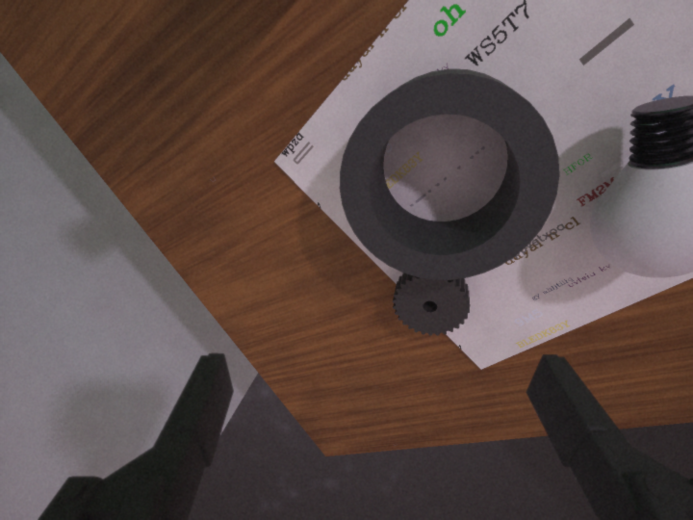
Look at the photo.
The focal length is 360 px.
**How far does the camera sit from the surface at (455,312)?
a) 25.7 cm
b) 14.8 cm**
a) 25.7 cm

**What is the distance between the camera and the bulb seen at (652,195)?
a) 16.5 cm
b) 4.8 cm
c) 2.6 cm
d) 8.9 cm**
a) 16.5 cm

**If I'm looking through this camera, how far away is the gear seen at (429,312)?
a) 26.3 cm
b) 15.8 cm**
a) 26.3 cm

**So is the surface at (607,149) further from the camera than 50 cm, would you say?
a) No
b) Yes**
a) No

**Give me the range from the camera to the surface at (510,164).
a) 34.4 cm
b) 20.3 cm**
b) 20.3 cm

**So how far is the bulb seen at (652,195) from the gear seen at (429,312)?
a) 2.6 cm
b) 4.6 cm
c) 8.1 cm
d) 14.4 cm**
d) 14.4 cm

